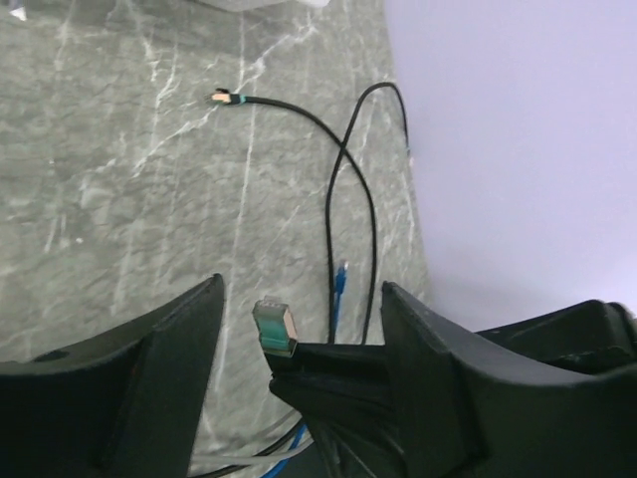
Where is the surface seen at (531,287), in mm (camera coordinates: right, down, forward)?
(367, 78, 661)

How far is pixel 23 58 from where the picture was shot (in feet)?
0.864

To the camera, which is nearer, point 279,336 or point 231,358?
point 279,336

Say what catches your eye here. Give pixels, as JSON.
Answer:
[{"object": "loose black cable", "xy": [344, 153]}]

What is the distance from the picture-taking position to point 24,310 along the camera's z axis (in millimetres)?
248

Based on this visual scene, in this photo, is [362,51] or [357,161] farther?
[362,51]

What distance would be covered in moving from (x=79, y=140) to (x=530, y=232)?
2.138 ft

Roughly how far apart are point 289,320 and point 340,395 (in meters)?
0.034

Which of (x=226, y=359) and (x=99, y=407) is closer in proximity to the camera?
(x=99, y=407)

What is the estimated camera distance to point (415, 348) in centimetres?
9.9

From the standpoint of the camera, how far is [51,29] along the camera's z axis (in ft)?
0.915

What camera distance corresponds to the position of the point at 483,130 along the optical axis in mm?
678

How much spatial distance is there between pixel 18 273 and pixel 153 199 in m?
0.111

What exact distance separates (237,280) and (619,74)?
2.002 ft

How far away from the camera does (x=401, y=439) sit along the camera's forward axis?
4.51 inches

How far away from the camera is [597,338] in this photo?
0.124 m

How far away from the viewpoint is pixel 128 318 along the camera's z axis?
30.0 cm

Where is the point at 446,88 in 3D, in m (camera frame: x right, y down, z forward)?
(0.236, -0.280, 0.708)
